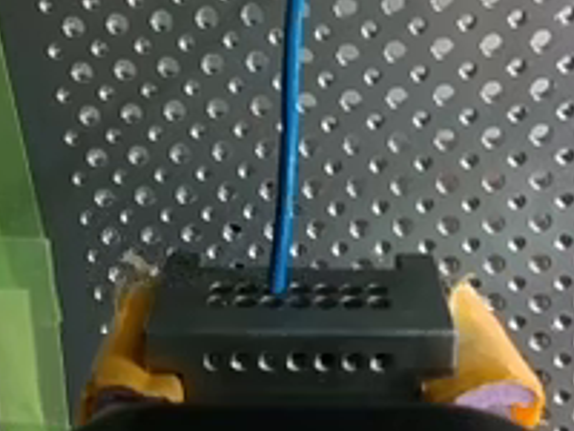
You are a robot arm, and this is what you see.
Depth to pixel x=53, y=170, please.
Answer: 15.9 inches
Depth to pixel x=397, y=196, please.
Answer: 15.3 inches
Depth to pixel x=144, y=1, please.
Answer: 14.6 inches
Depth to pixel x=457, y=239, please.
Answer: 15.5 inches
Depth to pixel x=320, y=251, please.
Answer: 15.9 inches
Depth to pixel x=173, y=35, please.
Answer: 14.7 inches
